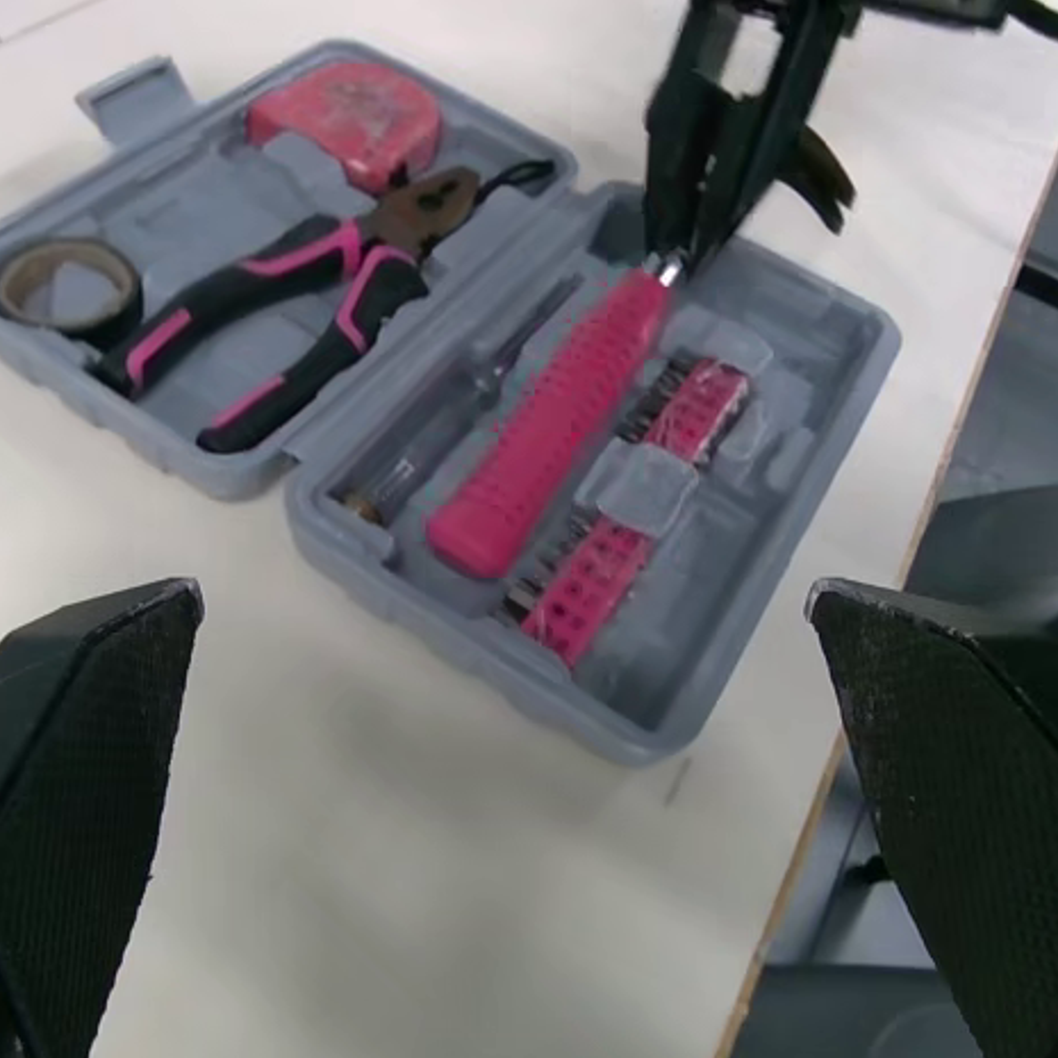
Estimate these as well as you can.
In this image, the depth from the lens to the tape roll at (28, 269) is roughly 27.4 centimeters.
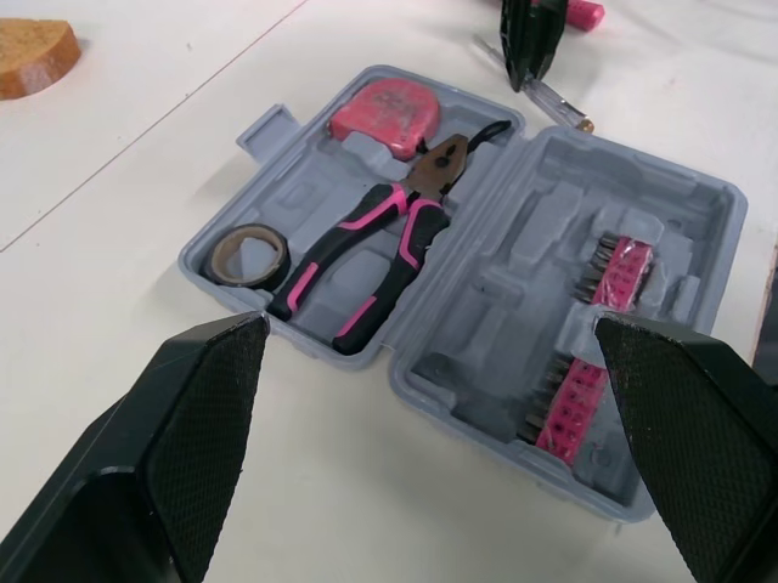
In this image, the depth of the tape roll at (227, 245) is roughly 26.4 centimeters.
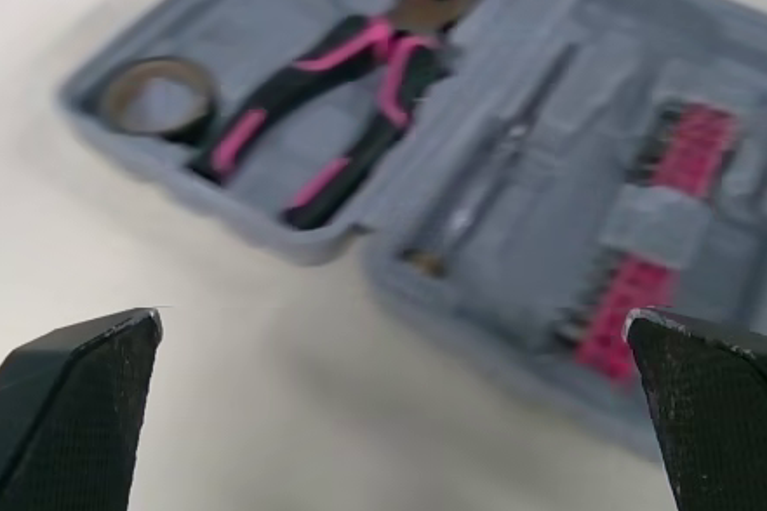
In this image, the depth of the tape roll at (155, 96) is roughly 25.8 centimeters.
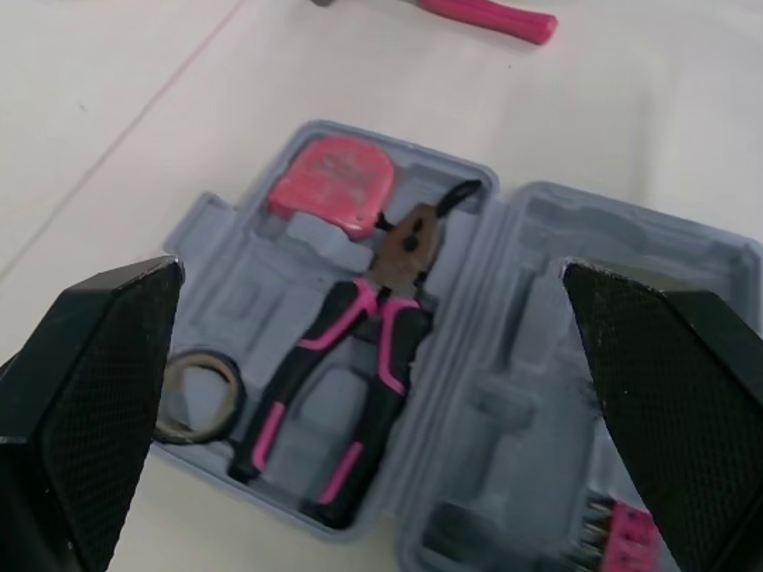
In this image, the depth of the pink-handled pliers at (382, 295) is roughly 26.3 centimeters.
